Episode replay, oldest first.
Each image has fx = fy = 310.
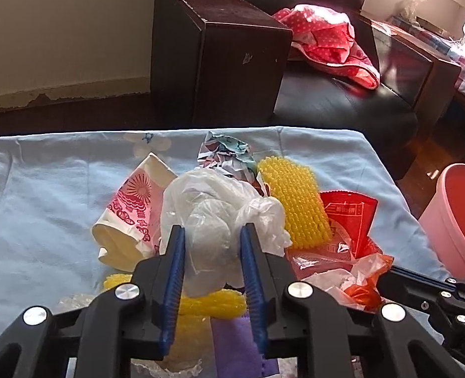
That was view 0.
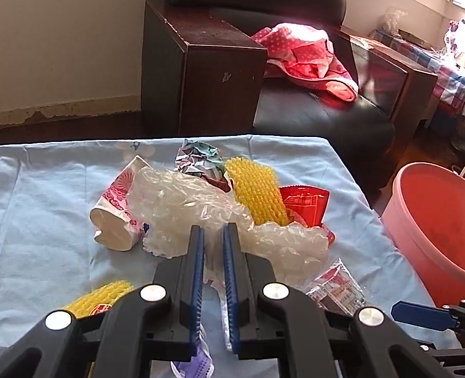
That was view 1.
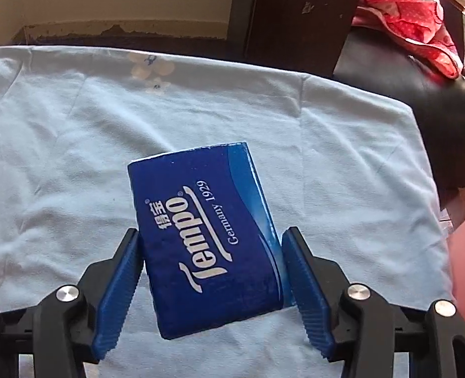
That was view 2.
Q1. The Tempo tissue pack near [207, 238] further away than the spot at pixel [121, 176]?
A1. No.

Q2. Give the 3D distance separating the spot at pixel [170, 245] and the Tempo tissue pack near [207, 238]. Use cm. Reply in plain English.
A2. The distance separating the spot at pixel [170, 245] and the Tempo tissue pack near [207, 238] is roughly 1.4cm.

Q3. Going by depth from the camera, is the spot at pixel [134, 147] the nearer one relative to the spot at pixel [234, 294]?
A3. No.

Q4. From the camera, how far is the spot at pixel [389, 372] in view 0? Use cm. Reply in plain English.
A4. Relative to the camera, the spot at pixel [389, 372] in view 0 sits at a depth of 5.6cm.

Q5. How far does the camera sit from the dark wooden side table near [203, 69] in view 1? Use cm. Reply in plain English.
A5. The dark wooden side table near [203, 69] in view 1 sits 58.0cm from the camera.

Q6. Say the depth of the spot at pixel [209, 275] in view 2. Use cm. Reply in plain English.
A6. From where the picture was taken, the spot at pixel [209, 275] in view 2 is about 10.7cm away.

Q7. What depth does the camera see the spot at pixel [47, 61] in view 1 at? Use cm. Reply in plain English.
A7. Seen from the camera, the spot at pixel [47, 61] in view 1 lies at a depth of 101.3cm.

